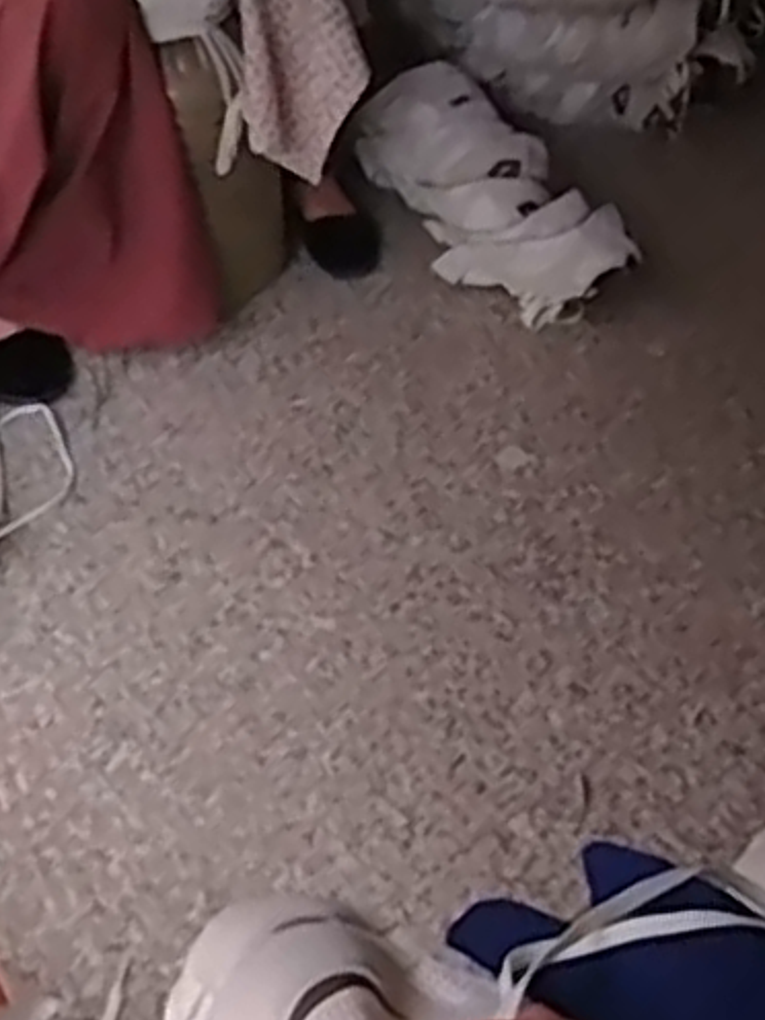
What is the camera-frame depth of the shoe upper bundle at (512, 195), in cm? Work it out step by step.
Edge pixels: (369, 100), (588, 298)
Real size across the view ≈ 36.4 cm
Size in pixels = √((588 − 369)² + (298 − 100)²) = 295 px
Focal length ≈ 1280 px
Distance from the camera = focal length × real size ÷ size in pixels = 1280 × 36.4 ÷ 295 = 157.9 cm
